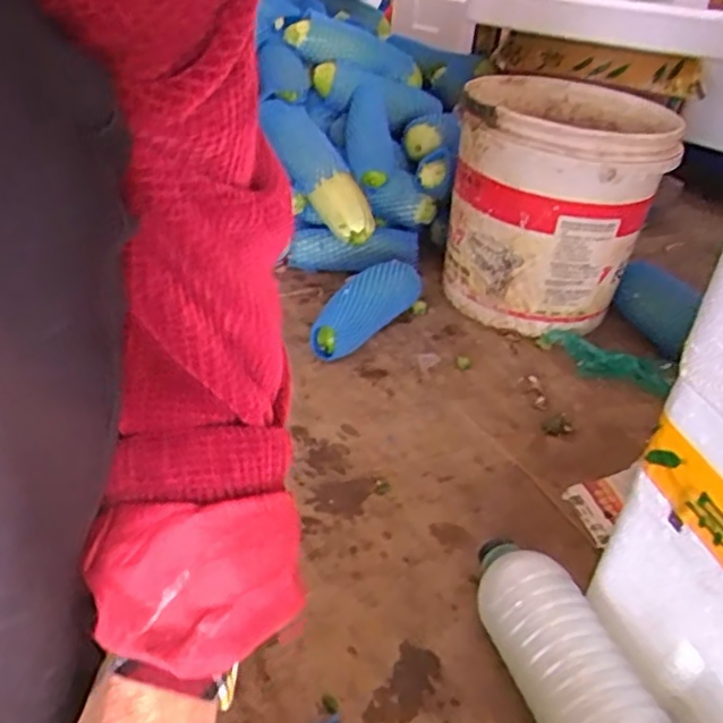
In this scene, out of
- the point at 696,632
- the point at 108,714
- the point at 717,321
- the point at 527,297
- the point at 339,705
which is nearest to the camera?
the point at 108,714

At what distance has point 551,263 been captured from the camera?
82.8cm

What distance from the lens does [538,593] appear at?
1.598 feet

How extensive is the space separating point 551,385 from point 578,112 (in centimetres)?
39.6

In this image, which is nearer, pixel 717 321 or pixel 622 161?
pixel 717 321

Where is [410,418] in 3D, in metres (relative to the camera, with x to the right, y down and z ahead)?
(0.050, 0.058, 0.733)

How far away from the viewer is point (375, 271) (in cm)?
88.7

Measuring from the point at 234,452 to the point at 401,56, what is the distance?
992 mm

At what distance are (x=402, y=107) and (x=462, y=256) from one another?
300 mm

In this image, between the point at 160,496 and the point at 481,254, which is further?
the point at 481,254

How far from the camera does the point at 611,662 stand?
1.449ft

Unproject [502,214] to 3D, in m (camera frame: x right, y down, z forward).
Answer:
(0.161, -0.167, 0.824)

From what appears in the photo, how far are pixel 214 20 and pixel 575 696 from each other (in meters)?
0.41

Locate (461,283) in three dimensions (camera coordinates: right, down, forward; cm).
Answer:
(12.5, -9.7, 90.0)

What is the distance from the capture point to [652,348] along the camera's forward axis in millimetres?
888

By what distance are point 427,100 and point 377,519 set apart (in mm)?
683

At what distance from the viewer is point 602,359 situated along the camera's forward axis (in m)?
0.84

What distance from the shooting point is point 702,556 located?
0.41 m

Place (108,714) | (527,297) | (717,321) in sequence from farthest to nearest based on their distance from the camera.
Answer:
(527,297) → (717,321) → (108,714)

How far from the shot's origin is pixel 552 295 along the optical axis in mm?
843

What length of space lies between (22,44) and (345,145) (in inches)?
32.94

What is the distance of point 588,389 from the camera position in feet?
2.61
